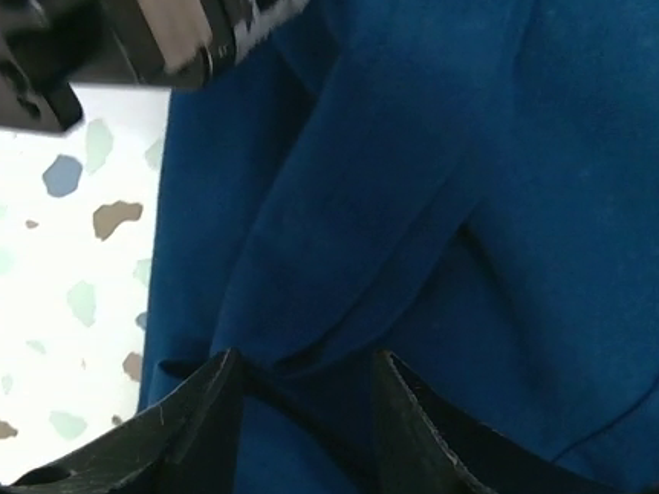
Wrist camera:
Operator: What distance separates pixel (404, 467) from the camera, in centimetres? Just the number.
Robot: 10.0
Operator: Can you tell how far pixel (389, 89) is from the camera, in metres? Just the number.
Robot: 0.131
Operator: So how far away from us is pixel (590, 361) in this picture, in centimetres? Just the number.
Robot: 14.3
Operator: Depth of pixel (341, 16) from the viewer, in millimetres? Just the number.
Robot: 129
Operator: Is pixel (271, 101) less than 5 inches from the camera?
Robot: no
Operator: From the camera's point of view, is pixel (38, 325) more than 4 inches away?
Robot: yes
